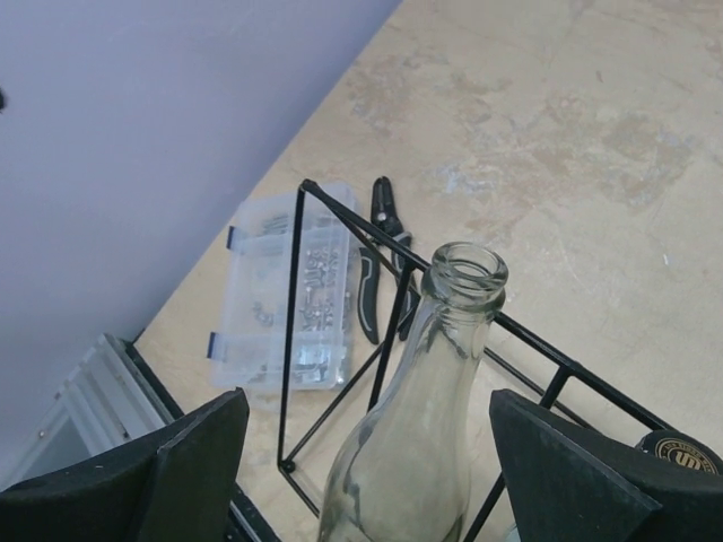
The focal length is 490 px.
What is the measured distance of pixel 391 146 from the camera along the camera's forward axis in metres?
0.535

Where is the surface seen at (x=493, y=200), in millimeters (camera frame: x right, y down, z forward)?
(123, -66, 457)

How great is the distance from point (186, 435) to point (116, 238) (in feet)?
1.733

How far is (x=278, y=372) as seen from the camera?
44.3cm

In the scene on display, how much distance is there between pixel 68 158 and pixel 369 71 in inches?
13.47

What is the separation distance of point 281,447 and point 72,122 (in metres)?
0.364

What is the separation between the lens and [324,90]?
2.129ft

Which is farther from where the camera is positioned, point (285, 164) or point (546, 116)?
point (285, 164)

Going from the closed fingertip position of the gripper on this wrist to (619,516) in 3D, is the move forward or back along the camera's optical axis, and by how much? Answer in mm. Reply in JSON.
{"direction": "back", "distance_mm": 77}

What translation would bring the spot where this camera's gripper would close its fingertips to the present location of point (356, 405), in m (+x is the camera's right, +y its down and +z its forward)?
(-0.006, 0.084, 0.295)

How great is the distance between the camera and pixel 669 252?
14.66 inches

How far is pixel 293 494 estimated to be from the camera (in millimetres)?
435

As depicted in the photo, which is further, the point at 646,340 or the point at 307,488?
the point at 307,488

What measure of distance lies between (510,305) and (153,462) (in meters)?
0.366

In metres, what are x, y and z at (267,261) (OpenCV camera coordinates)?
(-0.098, -0.010, 0.518)

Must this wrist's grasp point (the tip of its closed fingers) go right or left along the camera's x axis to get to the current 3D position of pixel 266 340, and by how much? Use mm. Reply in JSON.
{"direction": "left", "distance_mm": 91}

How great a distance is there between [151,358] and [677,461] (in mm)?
549

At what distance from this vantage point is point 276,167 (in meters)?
0.602

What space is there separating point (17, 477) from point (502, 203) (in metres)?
0.637

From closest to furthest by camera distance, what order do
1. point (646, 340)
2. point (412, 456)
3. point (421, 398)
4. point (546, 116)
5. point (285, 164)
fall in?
1. point (421, 398)
2. point (412, 456)
3. point (646, 340)
4. point (546, 116)
5. point (285, 164)

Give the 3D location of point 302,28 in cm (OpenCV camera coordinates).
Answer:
(-7.0, -28.7, 58.4)

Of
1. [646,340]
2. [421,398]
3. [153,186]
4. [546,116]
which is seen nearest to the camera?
[421,398]

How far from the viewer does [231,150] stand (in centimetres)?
60.3

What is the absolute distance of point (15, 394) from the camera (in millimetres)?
572

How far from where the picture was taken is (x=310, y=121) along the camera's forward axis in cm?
60.6

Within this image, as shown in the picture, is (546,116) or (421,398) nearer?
(421,398)

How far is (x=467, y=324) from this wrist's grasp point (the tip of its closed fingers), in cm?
5.6
